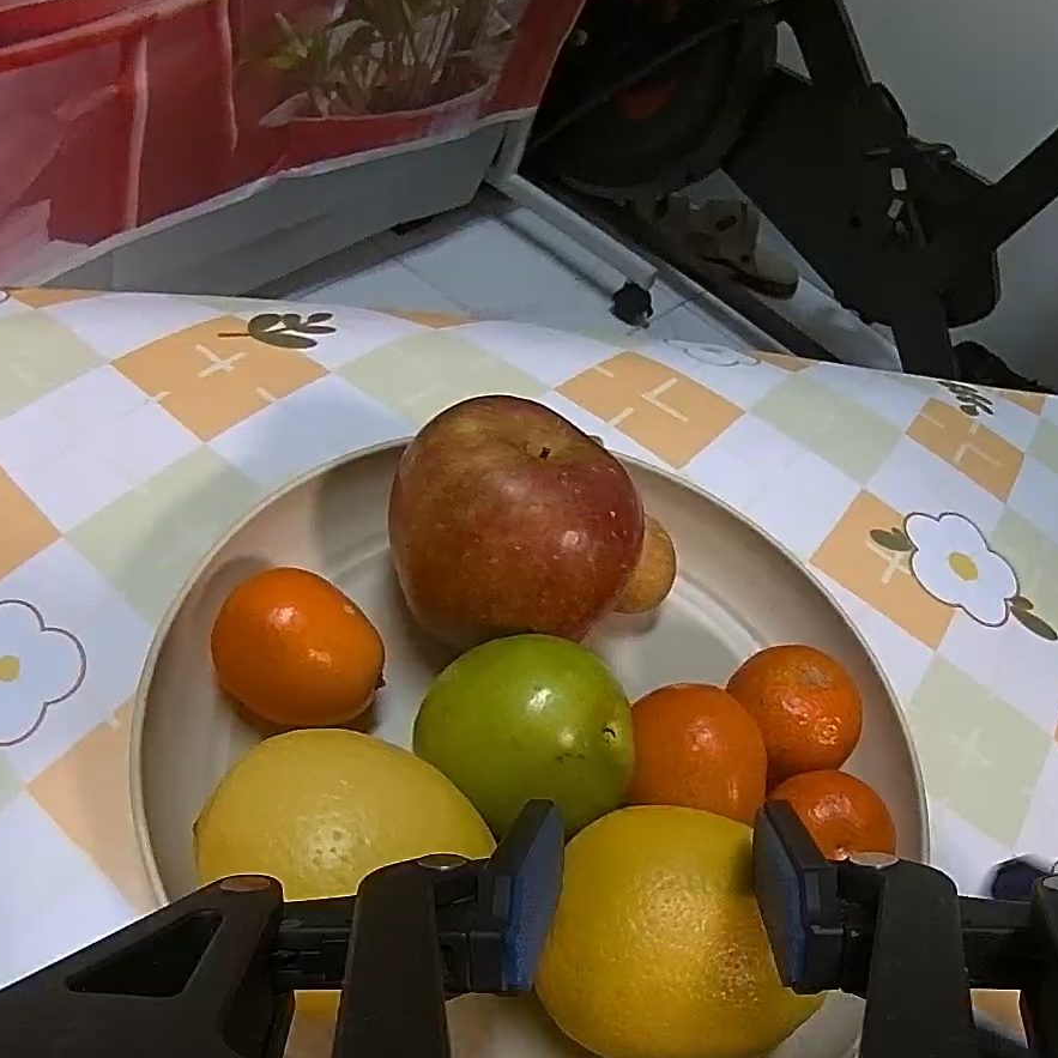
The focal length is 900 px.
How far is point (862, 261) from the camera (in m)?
1.071
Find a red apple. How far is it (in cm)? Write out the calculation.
Pixel: (514, 519)
Edges: (388, 526), (642, 512)
Span in pixels = sqrt((642 - 388)^2 + (526 - 512)^2) = 254 px
True span ≈ 6.0 cm
Depth = focal length * true span / span in pixels = 900 * 6.0 / 254 = 21.3 cm
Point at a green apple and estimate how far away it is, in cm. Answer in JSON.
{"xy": [527, 719], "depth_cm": 18.0}
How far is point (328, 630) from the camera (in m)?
0.189
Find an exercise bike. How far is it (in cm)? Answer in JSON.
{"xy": [667, 91], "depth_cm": 104.1}
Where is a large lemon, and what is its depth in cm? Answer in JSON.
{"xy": [321, 805], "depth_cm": 14.6}
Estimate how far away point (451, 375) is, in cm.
30.3
